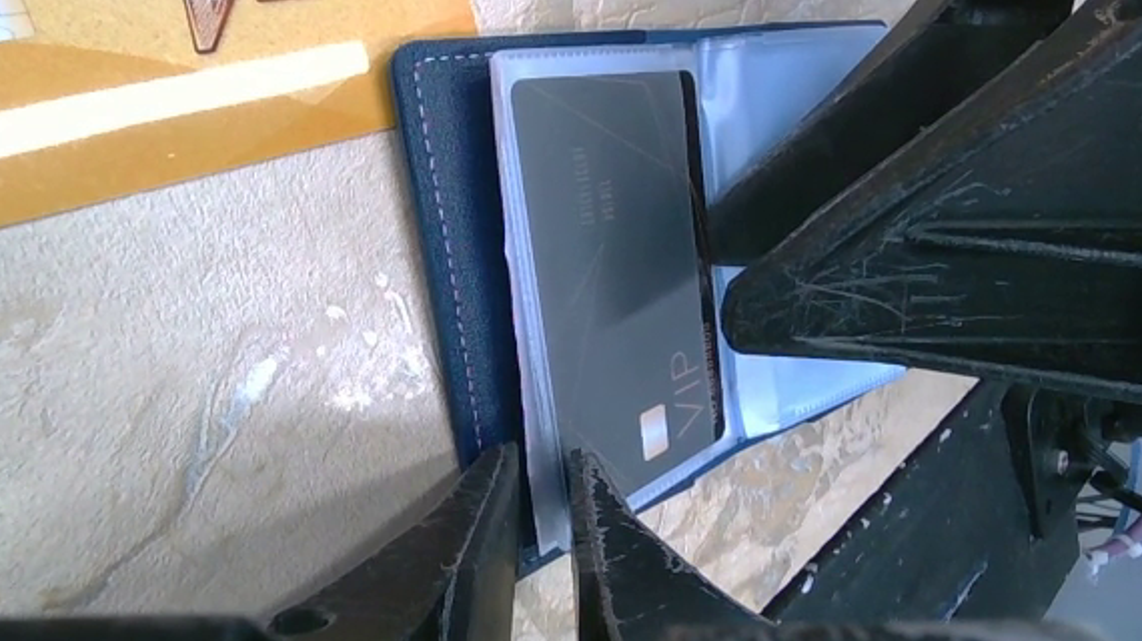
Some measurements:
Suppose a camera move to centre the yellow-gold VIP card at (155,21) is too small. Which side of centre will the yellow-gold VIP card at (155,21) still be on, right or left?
left
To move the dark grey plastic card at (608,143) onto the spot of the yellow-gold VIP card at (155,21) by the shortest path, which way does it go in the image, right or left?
left
